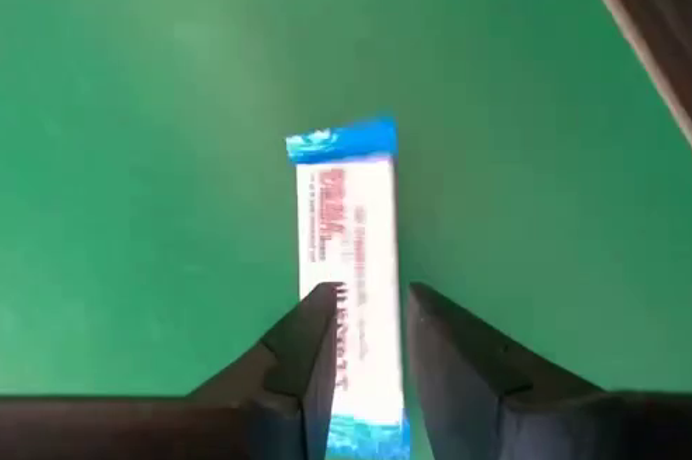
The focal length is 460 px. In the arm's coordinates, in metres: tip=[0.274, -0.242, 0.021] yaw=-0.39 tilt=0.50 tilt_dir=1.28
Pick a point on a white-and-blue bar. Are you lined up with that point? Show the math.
White-and-blue bar: pixel (353, 244)
Spot straight below the gripper: (375, 305)
Error right in the picture: about -0.006 m
Error up in the picture: about 0.016 m
Picture right, in the arm's axes = (cos(yaw), sin(yaw)) = (cos(-0.39), sin(-0.39)) = (0.925, -0.380)
Picture up, in the arm's axes = (-sin(yaw), cos(yaw)) = (0.380, 0.925)
Move = error right * picture right + error up * picture up = -0.006 * (0.925, -0.380) + 0.016 * (0.380, 0.925) = (0.001, 0.017) m
Target = tip + move = (0.274, -0.242) + (0.001, 0.017) = (0.275, -0.225) m
Distance to move = sqrt(0.001^2 + 0.017^2) = 0.017 m
Lined up (within 0.02 m)? 0.017 < 0.02, so yes
